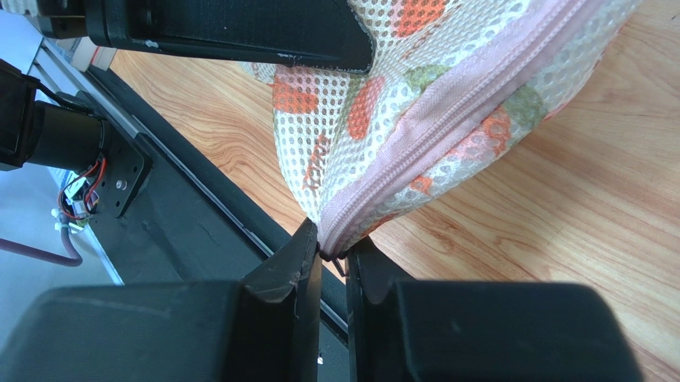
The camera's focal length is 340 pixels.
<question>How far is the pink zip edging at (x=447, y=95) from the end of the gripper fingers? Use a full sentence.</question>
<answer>From the fingertips, the distance to the pink zip edging at (x=447, y=95) comes to 79 millimeters.</answer>
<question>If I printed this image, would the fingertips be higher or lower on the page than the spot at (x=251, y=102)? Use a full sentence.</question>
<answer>The fingertips are lower in the image.</answer>
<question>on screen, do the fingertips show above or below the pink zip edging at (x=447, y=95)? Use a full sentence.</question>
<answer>The fingertips appear below the pink zip edging at (x=447, y=95) in the 2D image.</answer>
